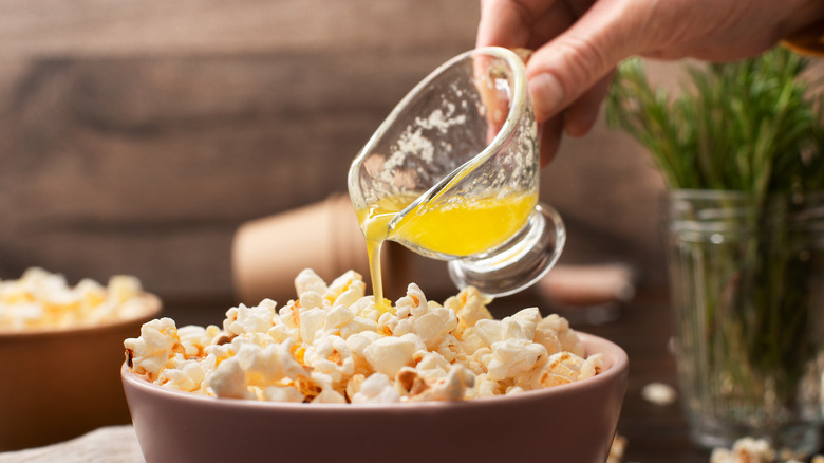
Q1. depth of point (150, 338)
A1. 42.7 centimeters

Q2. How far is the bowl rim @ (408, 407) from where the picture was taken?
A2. 37.2 centimeters

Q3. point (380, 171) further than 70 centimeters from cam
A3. Nope

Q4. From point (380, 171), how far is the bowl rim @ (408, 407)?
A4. 19.5 centimeters

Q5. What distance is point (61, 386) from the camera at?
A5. 55.6 centimeters

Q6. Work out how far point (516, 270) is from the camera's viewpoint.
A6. 55.8 centimeters

